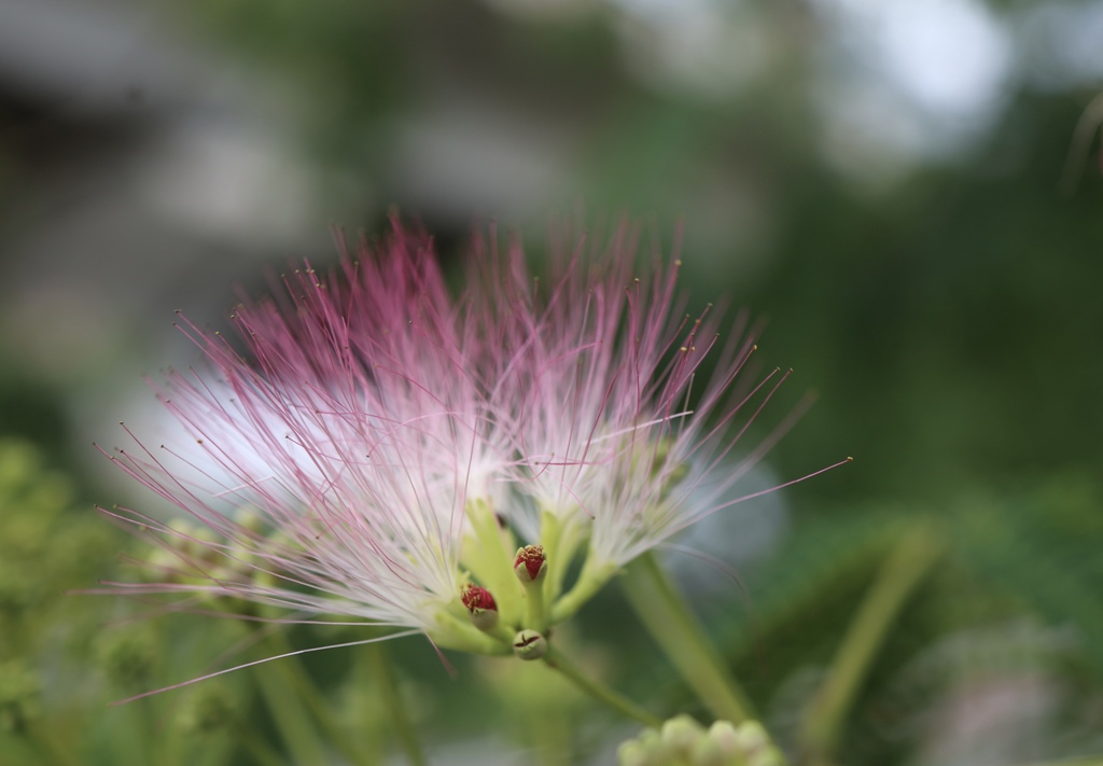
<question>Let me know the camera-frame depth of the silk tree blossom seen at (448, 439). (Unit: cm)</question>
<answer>10.6 cm.</answer>
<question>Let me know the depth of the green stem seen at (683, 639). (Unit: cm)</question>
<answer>10.9 cm.</answer>
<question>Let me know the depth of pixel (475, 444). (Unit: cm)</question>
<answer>10.6 cm.</answer>
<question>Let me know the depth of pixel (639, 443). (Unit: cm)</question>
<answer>10.1 cm.</answer>
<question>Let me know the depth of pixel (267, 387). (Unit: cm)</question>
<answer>9.6 cm.</answer>
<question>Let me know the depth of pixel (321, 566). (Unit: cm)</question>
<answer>9.9 cm.</answer>
